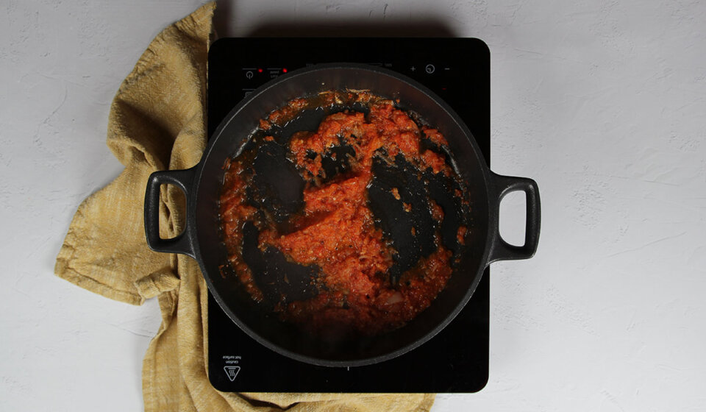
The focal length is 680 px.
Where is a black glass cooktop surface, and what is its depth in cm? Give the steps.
Pixel: (466, 329)
Opposite edges: (357, 40), (357, 391)
Span in pixels = 391 - 40 = 351 px
Physical span: about 35.6 cm
Depth = focal length * physical span / span in pixels = 680 * 35.6 / 351 = 69.0 cm
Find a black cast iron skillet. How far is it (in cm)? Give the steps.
Pixel: (245, 129)
Opposite edges: (145, 211), (539, 217)
Span in pixels = sqrt((539 - 145)^2 + (217 - 211)^2) = 394 px
Physical span: about 39.6 cm
Depth = focal length * physical span / span in pixels = 680 * 39.6 / 394 = 68.3 cm
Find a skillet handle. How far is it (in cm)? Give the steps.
Pixel: (530, 218)
Opposite edges: (513, 259), (515, 177)
Span in pixels = sqrt((515 - 513)^2 + (259 - 177)^2) = 82 px
Physical span: about 7.5 cm
Depth = focal length * physical span / span in pixels = 680 * 7.5 / 82 = 62.2 cm
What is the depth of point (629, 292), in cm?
73.9
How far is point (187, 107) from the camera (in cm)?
71.9
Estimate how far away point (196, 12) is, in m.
0.715
